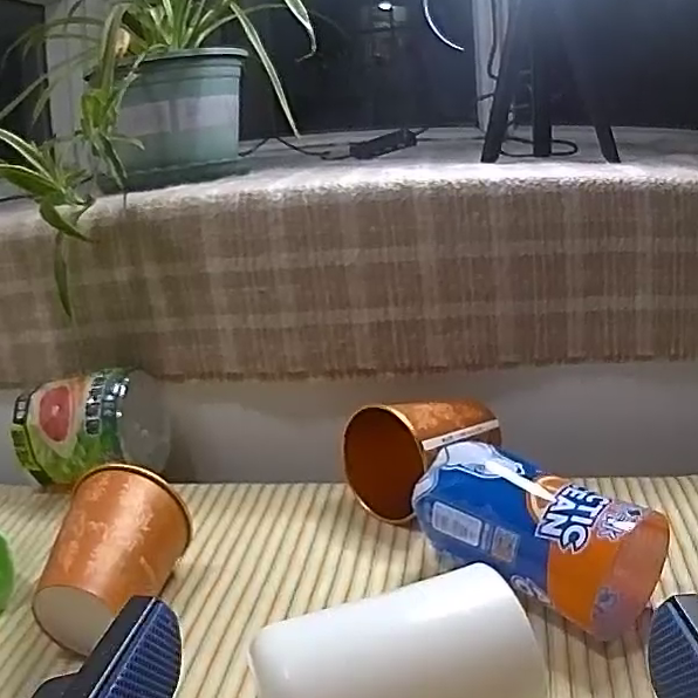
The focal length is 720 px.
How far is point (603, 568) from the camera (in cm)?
29.0
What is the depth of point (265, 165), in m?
0.613
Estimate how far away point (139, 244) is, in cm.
45.9
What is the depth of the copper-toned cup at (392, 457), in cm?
44.0
